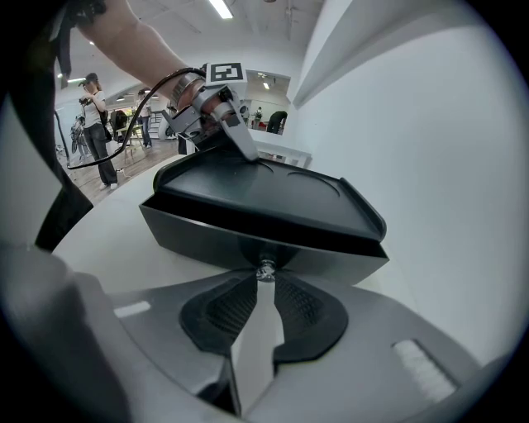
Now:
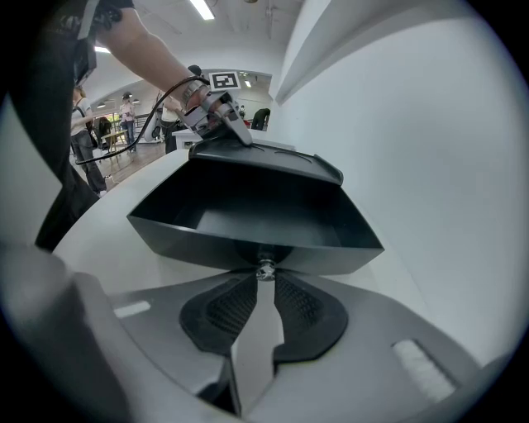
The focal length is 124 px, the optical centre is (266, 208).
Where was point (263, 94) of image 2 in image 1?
[281, 97]
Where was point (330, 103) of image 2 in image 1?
[355, 109]
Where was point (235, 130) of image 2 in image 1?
[235, 139]
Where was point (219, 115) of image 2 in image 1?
[215, 118]
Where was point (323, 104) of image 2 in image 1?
[347, 110]
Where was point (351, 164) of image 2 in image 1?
[381, 189]
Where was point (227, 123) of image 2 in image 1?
[225, 129]
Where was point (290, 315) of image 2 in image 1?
on the gripper
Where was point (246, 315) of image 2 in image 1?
on the gripper
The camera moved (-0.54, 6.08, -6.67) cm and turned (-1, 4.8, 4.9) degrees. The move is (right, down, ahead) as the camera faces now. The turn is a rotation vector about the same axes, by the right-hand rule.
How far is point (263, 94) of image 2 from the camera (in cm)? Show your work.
Match in image 1: (281, 97)
Lens distortion: too large to triangulate
Estimated depth ≈ 355.0 cm
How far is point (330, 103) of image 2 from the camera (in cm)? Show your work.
Match in image 1: (355, 109)
Lens distortion: too large to triangulate
Estimated depth ≈ 44.3 cm
